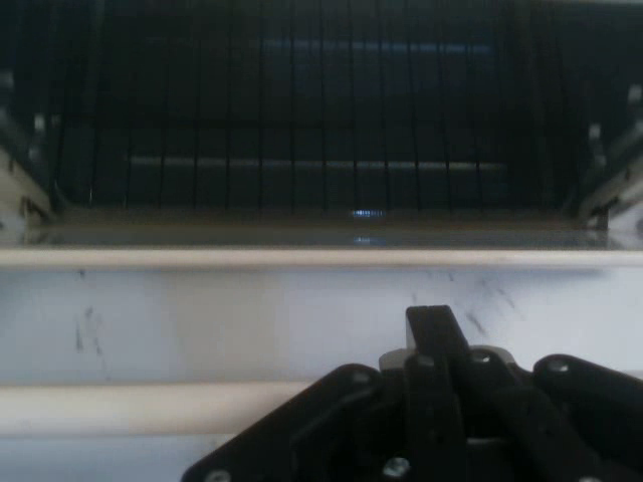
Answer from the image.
> From the camera, how far is point 249,58? Give it in m. Answer in a sentence.
It's roughly 0.498 metres from the lens.
> Range to point 421,213? Give it in m. Answer in a sentence.
It's about 0.469 metres away.
> Kindly provide the distance between point 482,427 and point 497,35. Give it in m. Tell me briefly.
Best guess: 0.463 metres.
